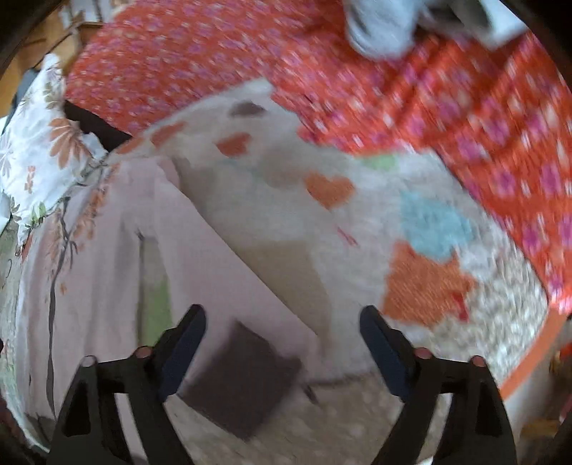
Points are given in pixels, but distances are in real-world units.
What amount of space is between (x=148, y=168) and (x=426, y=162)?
0.417m

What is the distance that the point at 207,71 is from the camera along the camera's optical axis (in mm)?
383

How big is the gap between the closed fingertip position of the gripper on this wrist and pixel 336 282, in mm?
65

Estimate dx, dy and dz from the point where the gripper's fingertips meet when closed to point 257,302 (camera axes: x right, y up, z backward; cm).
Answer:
(-2.1, -0.8, -4.3)

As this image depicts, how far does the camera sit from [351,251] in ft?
0.622

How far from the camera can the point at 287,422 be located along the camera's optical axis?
122 millimetres

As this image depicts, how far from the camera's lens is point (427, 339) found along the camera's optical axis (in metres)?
0.131

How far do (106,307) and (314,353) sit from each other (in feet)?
0.732

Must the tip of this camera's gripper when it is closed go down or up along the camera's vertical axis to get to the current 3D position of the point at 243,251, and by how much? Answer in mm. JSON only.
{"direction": "up", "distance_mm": 32}

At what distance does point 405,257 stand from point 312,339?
4.24 inches

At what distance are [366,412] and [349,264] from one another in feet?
0.406

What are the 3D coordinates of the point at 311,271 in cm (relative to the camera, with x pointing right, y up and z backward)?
(2.5, -2.2, -18.8)

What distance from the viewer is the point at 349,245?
194mm

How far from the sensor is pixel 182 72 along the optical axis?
36.0 centimetres

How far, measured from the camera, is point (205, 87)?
0.420 meters

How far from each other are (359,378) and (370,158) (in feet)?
0.810

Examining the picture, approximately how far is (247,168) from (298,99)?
0.183 m

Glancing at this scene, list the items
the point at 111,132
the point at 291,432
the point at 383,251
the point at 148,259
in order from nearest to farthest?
the point at 291,432, the point at 383,251, the point at 148,259, the point at 111,132

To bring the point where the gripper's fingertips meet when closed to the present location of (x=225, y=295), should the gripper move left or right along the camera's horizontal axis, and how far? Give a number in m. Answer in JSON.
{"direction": "left", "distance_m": 0.048}

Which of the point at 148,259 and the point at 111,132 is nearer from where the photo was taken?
the point at 148,259

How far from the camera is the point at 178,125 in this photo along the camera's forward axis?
36.1cm

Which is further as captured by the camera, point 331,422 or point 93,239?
point 93,239

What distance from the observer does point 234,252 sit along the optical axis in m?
0.211

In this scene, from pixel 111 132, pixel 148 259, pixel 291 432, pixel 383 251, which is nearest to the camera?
pixel 291 432

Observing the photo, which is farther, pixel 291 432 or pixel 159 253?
pixel 159 253

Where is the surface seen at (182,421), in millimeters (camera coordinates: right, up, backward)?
(-84, -147, -127)

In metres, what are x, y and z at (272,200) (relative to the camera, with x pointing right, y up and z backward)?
(-0.011, 0.052, -0.241)
